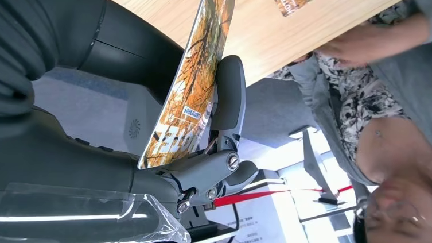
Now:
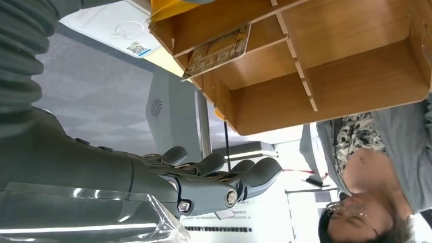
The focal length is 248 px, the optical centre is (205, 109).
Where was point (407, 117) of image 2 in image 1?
[420, 67]
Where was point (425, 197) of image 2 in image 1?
out of view
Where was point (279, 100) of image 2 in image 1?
out of view
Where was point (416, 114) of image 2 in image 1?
[428, 61]
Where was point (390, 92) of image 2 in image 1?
out of view
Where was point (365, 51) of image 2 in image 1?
out of view
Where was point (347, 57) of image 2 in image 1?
out of view
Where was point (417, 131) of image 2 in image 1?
out of view
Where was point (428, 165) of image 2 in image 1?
out of view
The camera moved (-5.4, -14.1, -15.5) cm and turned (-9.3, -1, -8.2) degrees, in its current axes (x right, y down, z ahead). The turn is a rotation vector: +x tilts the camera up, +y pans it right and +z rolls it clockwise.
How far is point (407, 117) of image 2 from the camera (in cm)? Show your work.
In image 1: (420, 67)
Lens distortion: small
Corrected for the turn = (420, 67) rotated by (9.3, 1, 8.2) degrees = (442, 57)
Disparity in y = 57 - 117 = -60 px
Pixels from centre = 57 - 109 = -52 px
Depth = (focal length · move down - pixels from centre · move ahead) / disparity = (248 · (-14.1) - (-52) · (-15.5)) / (-60) = (-3496.8 - 806) / (-60) = -4302.8 / (-60) = 71.7 cm
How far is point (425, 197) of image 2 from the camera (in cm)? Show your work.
In image 1: out of view, so can't triangulate
Depth ≈ 67.1 cm
